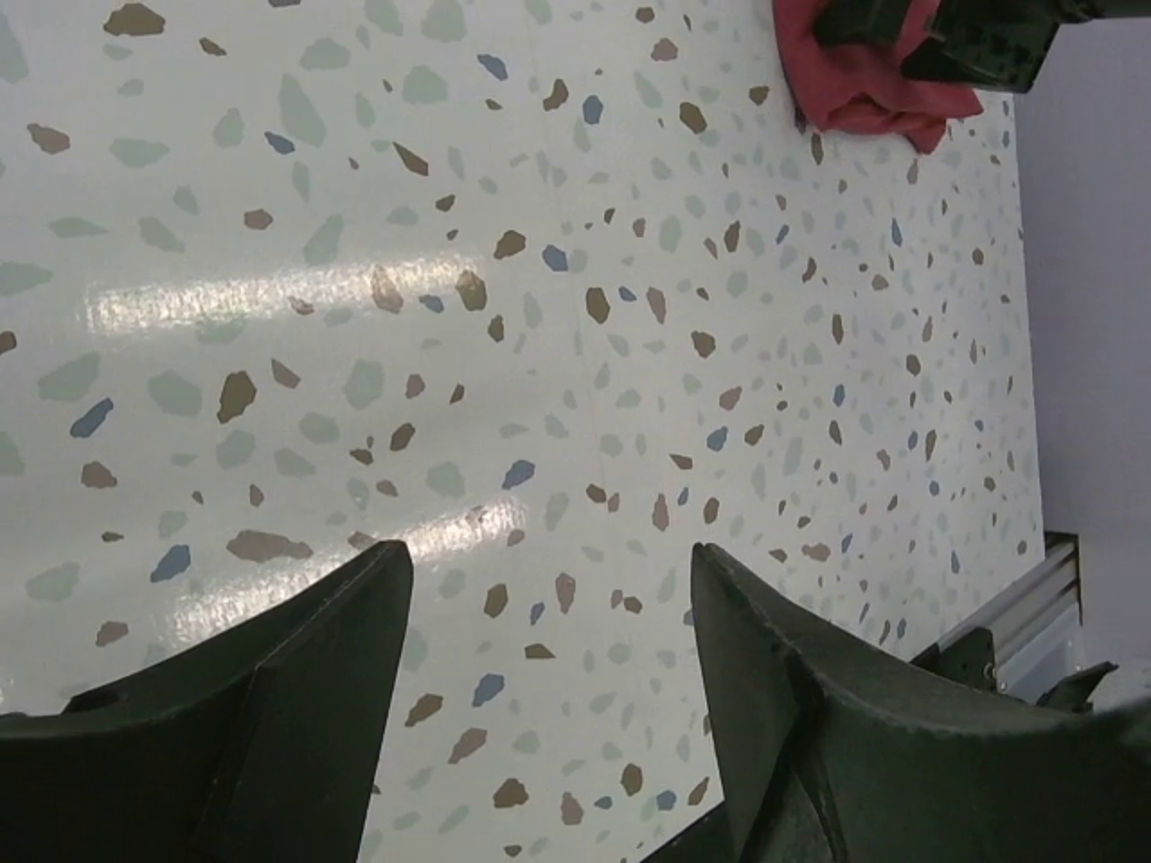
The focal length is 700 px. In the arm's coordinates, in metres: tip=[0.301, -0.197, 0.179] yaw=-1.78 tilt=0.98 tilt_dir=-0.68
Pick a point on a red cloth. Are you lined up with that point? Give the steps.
Red cloth: at (849, 88)
Going straight down, the gripper lands at: (334, 492)
Error right in the picture ≈ 0.300 m
Error up in the picture ≈ 0.238 m
Picture right, in the arm's axes = (cos(yaw), sin(yaw)) = (cos(-1.78), sin(-1.78)) = (-0.208, -0.978)
Picture up, in the arm's axes = (-sin(yaw), cos(yaw)) = (0.978, -0.208)
Move = error right × picture right + error up × picture up = 0.300 × (-0.208, -0.978) + 0.238 × (0.978, -0.208) = (0.170, -0.343) m
New position = tip + move = (0.301, -0.197) + (0.170, -0.343) = (0.471, -0.540) m
Distance to move = √(0.170² + (-0.343)²) = 0.383 m
Lined up (within 0.02 m)? 0.383 ≥ 0.02, so no
